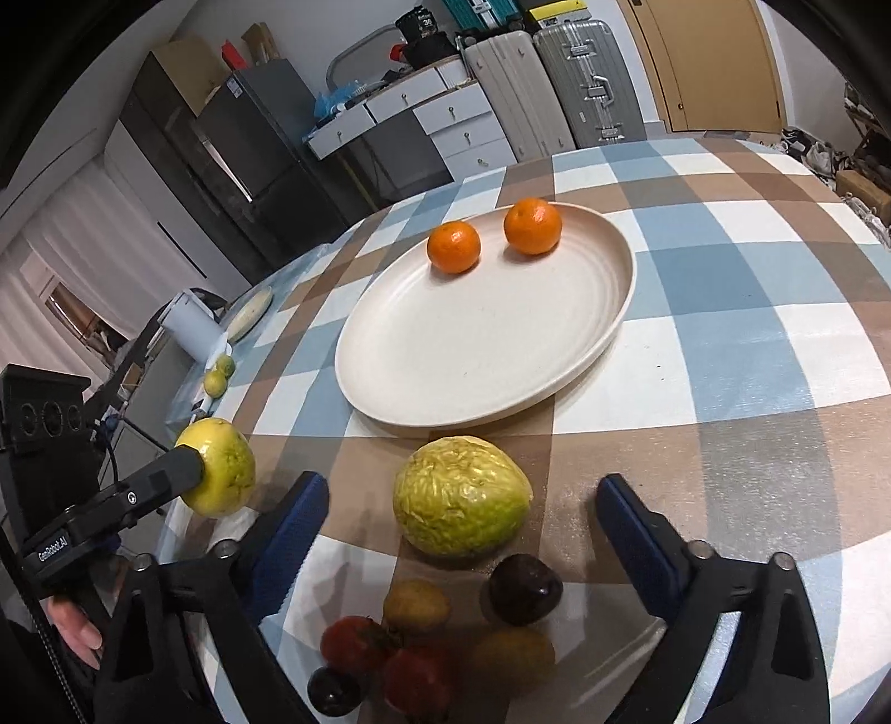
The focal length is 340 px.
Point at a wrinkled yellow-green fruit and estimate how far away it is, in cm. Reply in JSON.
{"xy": [462, 499], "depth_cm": 10.2}
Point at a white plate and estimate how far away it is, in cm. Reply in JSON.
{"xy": [431, 348], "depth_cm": 21.6}
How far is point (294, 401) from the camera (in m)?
0.264
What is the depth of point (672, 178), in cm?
23.0
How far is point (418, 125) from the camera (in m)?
1.618
